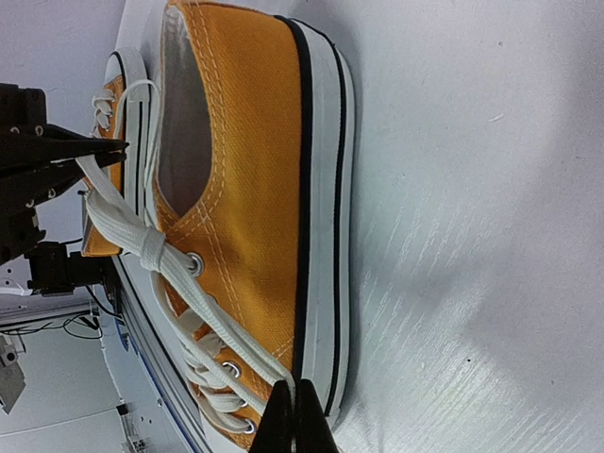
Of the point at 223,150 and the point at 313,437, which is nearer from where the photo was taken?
the point at 313,437

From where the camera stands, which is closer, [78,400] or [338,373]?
[338,373]

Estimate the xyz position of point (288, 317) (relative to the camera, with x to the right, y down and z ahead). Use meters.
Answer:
(-0.002, 0.033, 0.116)

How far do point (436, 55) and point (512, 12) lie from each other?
0.033 metres

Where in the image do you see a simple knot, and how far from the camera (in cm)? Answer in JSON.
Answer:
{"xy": [152, 247], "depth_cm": 11.4}

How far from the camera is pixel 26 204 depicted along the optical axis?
0.123 metres

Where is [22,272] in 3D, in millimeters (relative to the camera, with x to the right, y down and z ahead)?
(-420, 70, 375)

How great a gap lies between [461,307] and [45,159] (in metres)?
0.190

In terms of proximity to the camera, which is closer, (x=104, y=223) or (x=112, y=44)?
(x=104, y=223)

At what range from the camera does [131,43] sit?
0.386 meters

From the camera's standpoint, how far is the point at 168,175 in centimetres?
12.6

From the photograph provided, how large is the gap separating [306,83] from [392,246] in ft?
0.227

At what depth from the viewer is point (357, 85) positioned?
0.413 feet

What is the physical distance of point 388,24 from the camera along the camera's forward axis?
0.110 meters

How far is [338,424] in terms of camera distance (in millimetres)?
68

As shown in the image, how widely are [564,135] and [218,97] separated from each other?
11.1 cm

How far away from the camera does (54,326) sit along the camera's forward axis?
655 millimetres

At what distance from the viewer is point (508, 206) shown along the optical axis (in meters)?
0.088
